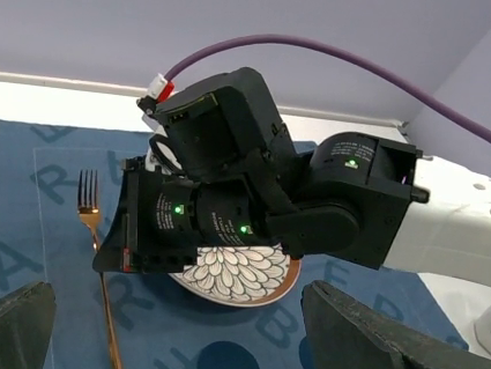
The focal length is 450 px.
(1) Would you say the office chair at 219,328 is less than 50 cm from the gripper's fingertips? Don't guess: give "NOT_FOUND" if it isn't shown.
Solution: NOT_FOUND
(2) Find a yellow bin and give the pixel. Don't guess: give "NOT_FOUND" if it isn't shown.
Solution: NOT_FOUND
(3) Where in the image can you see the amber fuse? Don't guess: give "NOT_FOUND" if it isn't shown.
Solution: NOT_FOUND
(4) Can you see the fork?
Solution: Yes
